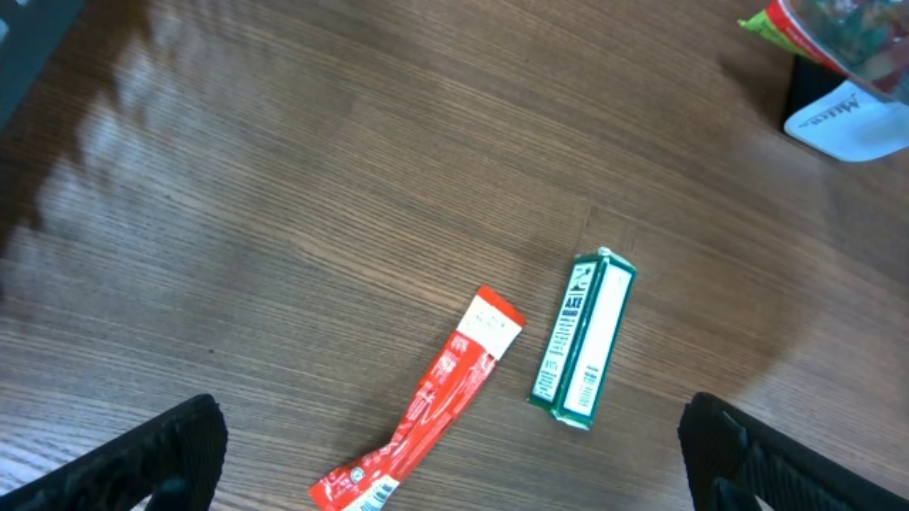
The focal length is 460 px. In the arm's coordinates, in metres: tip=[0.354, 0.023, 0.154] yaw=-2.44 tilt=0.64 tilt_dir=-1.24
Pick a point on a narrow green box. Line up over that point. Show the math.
Narrow green box: at (570, 382)
Going straight down, the gripper lands at: (374, 357)
Error right in the picture ≈ 0.104 m
Error up in the picture ≈ -0.013 m
Picture right, in the arm's axes = (cos(yaw), sin(yaw)) = (cos(-2.44), sin(-2.44)) = (-0.764, -0.645)
Picture up, in the arm's axes = (-sin(yaw), cos(yaw)) = (0.645, -0.764)
Move = error right * picture right + error up * picture up = 0.104 * (-0.764, -0.645) + (-0.013) * (0.645, -0.764) = (-0.088, -0.057) m
Goal = tip + move = (0.354, 0.023) + (-0.088, -0.057) = (0.266, -0.034) m
Length of the move = sqrt((-0.088)^2 + (-0.057)^2) = 0.105 m
Lined up already (within 0.02 m)? 0.105 >= 0.02, so no
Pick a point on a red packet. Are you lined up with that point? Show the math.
Red packet: at (358, 487)
Going straight down, the gripper lands at: (374, 357)
Error right in the picture ≈ -0.006 m
Error up in the picture ≈ -0.067 m
Picture right, in the arm's axes = (cos(yaw), sin(yaw)) = (cos(-2.44), sin(-2.44)) = (-0.764, -0.645)
Picture up, in the arm's axes = (-sin(yaw), cos(yaw)) = (0.645, -0.764)
Move = error right * picture right + error up * picture up = -0.006 * (-0.764, -0.645) + (-0.067) * (0.645, -0.764) = (-0.039, 0.055) m
Goal = tip + move = (0.354, 0.023) + (-0.039, 0.055) = (0.315, 0.078) m
Length of the move = sqrt((-0.039)^2 + 0.055^2) = 0.067 m
Lined up (within 0.02 m)? 0.067 >= 0.02, so no
